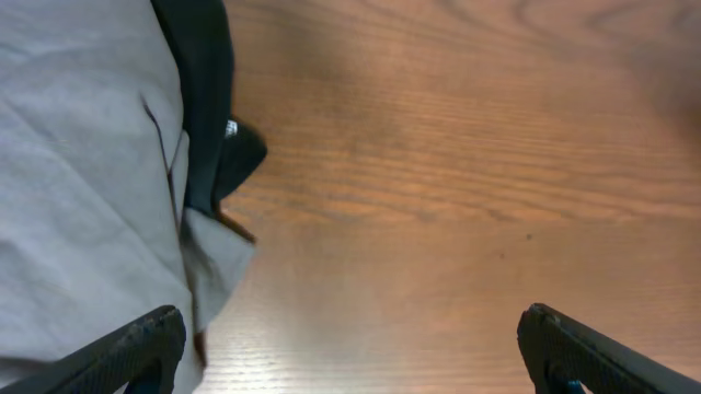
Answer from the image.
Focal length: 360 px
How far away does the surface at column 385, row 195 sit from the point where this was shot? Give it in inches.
I'd estimate 14.0 inches.
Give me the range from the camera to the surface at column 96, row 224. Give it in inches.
About 9.3 inches from the camera.
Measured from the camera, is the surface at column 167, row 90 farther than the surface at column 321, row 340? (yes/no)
No
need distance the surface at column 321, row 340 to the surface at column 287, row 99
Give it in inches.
I get 9.1 inches.
